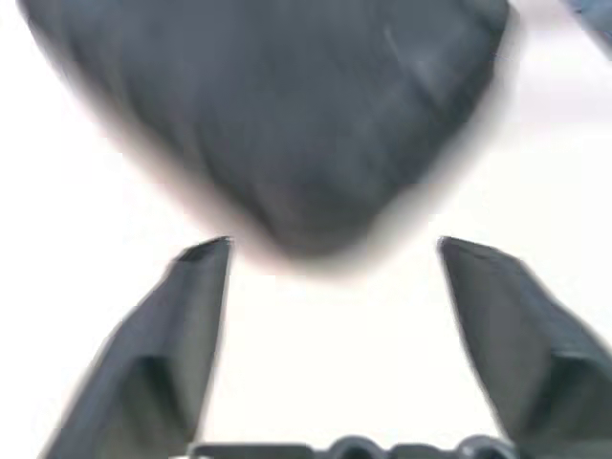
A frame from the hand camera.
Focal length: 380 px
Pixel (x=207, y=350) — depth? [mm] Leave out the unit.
78

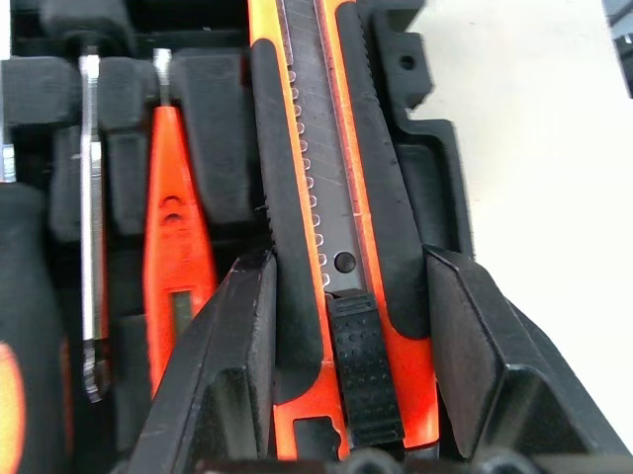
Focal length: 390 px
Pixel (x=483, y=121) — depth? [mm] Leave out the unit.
136

